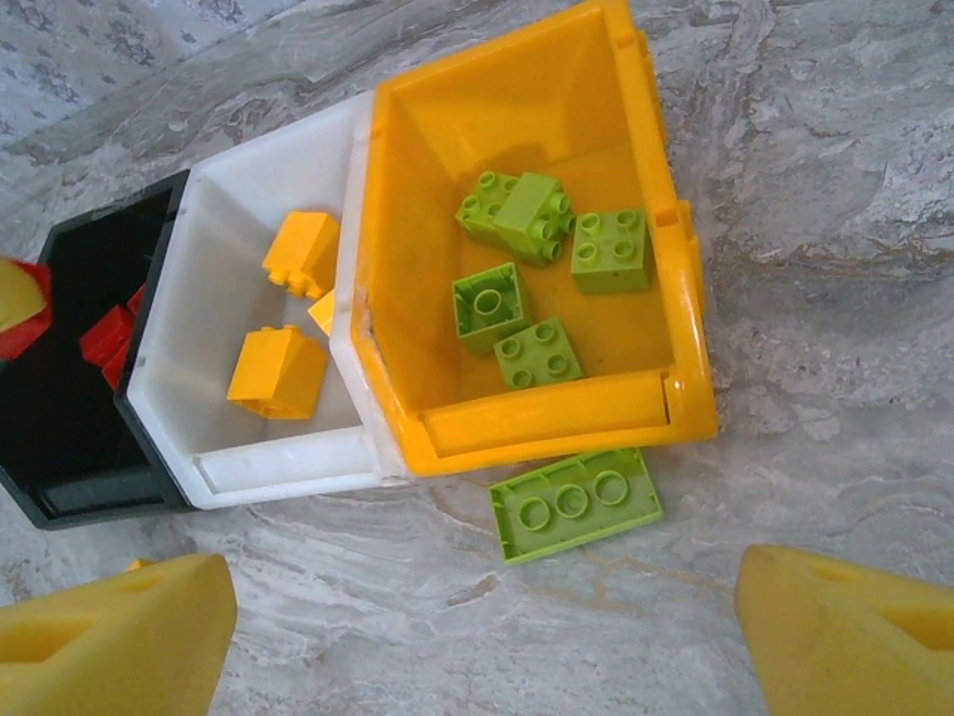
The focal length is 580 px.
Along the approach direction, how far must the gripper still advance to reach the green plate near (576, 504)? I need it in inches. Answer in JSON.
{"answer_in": 4.4}
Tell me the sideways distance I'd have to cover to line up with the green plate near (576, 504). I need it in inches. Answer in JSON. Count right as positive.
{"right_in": 1.5}
